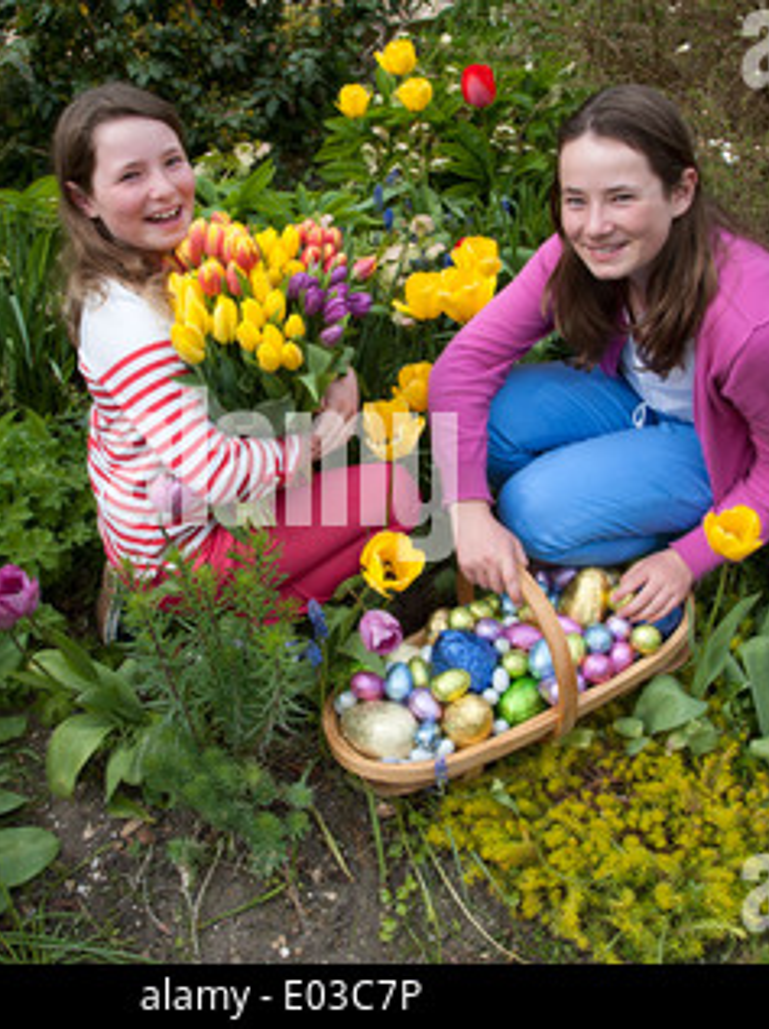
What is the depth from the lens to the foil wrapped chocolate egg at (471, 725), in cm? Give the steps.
Edges: (467, 694), (467, 747)
Physical size across the line of sight ≈ 9.0 cm
Size in pixels = 747 - 694 = 53 px
Focal length ≈ 1060 px
Distance = focal length · physical size / size in pixels = 1060 · 9.0 / 53 = 180.0 cm
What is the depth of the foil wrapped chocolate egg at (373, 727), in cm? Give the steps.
Edges: (340, 728), (417, 728)
Physical size across the line of sight ≈ 13.1 cm
Size in pixels = 417 - 340 = 77 px
Distance = focal length · physical size / size in pixels = 1060 · 13.1 / 77 = 180.3 cm
